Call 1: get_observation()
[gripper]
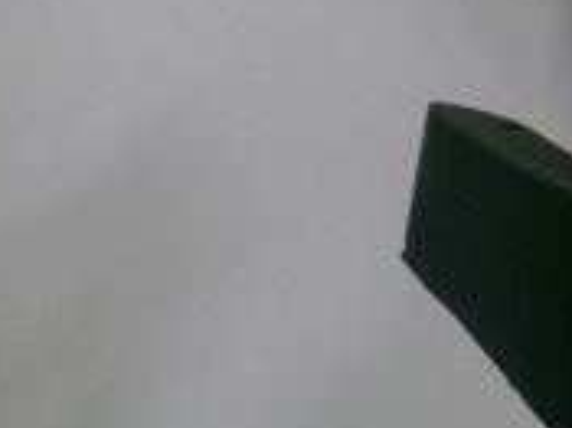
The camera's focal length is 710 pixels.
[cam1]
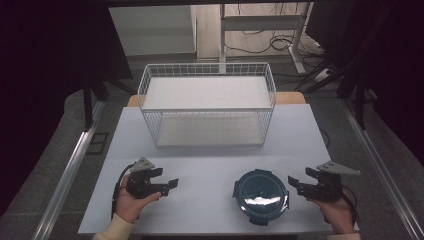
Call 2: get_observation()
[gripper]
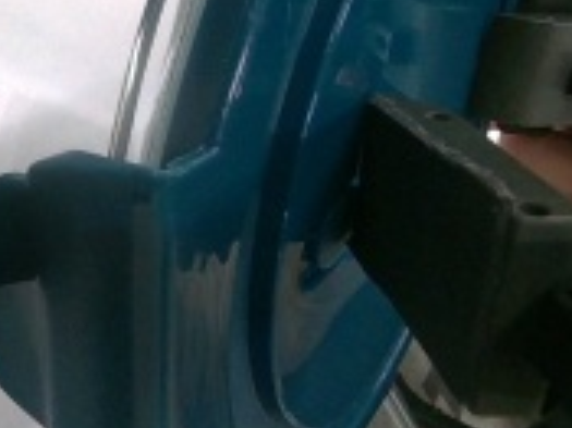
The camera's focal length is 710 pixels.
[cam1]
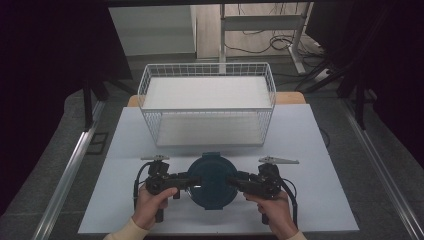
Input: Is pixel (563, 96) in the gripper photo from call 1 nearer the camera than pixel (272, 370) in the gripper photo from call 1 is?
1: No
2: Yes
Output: 1
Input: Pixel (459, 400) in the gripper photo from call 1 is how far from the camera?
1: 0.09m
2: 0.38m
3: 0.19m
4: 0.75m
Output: 3
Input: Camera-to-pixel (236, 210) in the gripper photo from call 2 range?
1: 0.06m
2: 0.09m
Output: 2
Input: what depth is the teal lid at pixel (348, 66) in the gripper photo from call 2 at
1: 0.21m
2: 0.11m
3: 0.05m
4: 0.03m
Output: 2
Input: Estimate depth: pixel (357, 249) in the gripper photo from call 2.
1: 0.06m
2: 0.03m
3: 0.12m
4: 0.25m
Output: 3
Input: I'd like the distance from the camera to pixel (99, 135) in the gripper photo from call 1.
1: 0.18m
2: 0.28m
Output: 1
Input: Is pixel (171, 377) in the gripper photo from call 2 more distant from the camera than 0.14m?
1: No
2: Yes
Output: 1
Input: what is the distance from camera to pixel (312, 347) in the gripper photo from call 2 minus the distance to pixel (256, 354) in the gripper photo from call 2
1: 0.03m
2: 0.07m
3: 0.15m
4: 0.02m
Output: 1
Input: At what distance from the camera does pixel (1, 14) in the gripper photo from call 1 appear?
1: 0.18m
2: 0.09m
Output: 1
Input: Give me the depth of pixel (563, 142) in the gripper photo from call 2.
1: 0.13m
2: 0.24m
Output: 2
